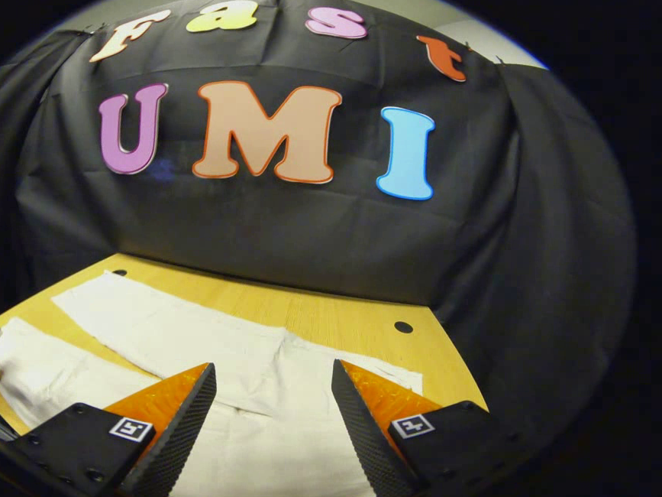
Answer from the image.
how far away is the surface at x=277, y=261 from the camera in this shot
66.8 centimeters.

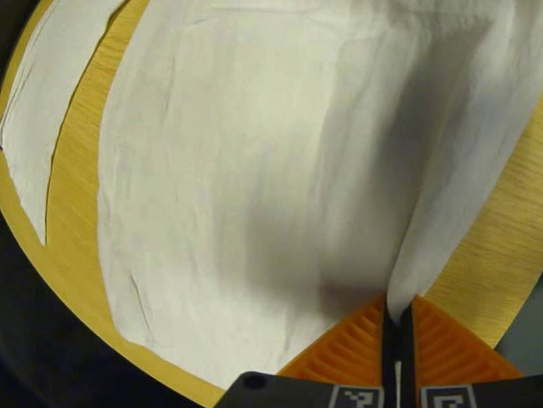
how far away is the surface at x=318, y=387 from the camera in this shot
7.5 centimeters.

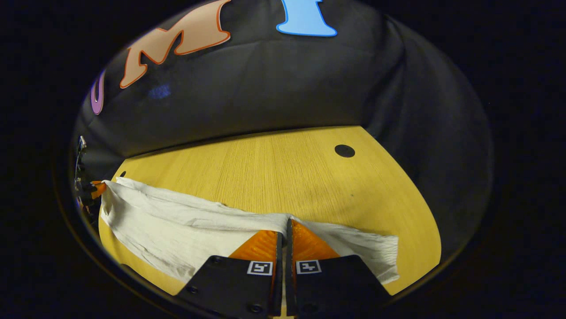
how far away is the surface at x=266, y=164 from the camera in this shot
36.3 centimeters.

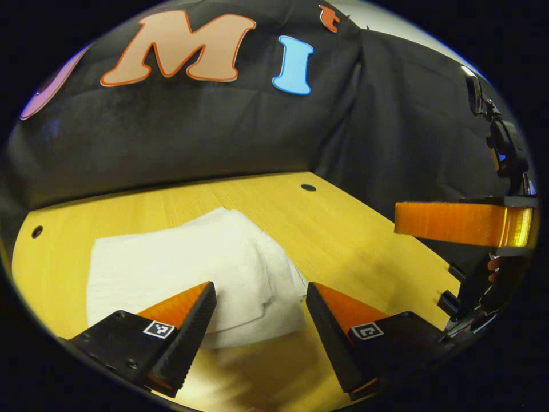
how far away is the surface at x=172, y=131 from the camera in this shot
34.7 centimeters.

